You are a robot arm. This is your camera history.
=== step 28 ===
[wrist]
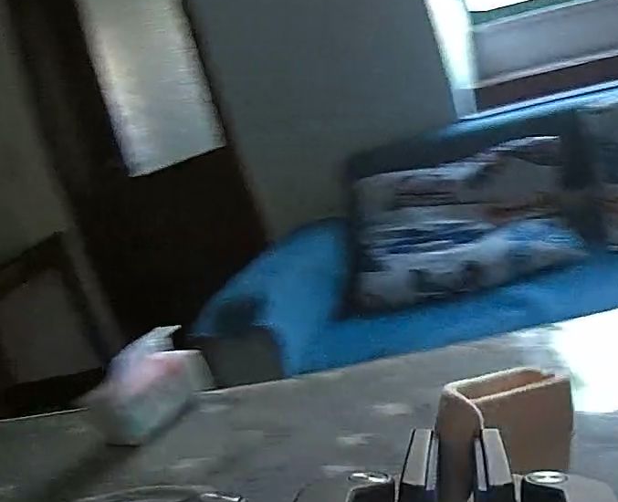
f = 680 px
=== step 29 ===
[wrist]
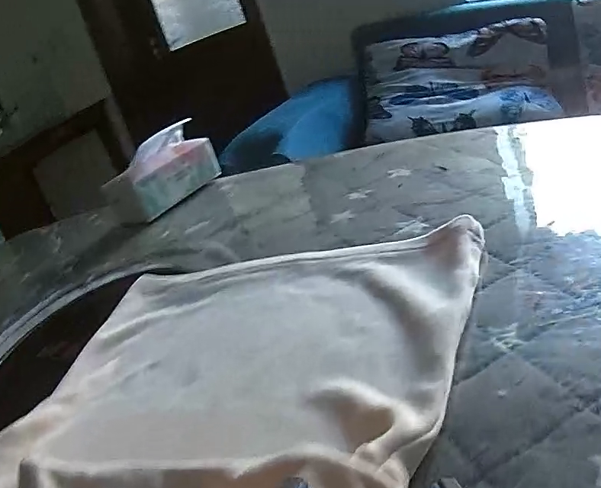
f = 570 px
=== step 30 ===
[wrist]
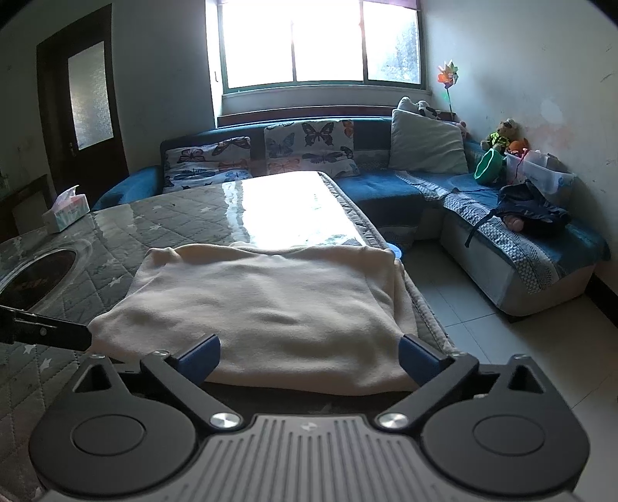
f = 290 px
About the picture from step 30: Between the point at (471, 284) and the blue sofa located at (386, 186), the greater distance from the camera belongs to the blue sofa located at (386, 186).
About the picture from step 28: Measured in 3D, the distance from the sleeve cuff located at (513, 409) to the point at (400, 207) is 1.79 meters.
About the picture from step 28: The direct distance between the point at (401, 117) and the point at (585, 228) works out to 0.70 meters.
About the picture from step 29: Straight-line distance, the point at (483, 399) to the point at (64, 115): 2.86 meters.
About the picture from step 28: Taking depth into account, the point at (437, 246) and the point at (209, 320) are 0.62 meters apart.
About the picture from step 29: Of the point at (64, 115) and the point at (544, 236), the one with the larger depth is the point at (64, 115).
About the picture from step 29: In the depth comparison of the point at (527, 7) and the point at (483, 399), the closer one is the point at (483, 399).
